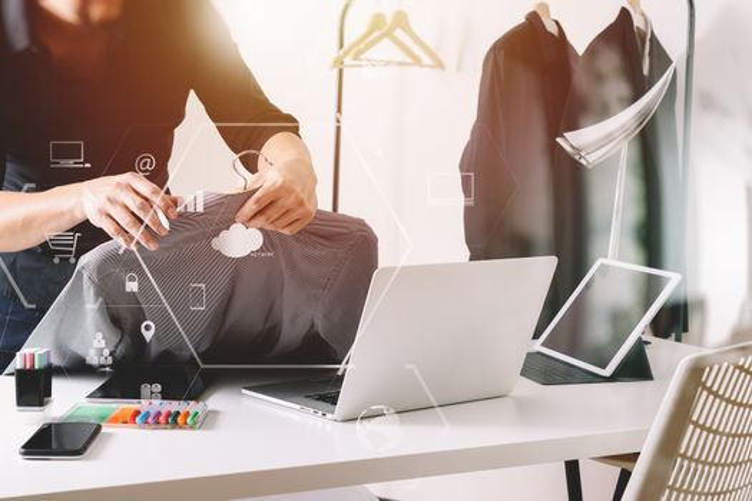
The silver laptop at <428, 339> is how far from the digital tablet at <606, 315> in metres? 0.44 m
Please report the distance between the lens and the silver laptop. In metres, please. 1.80 m
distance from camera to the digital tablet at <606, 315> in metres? 2.14 m
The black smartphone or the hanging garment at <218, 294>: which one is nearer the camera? The black smartphone
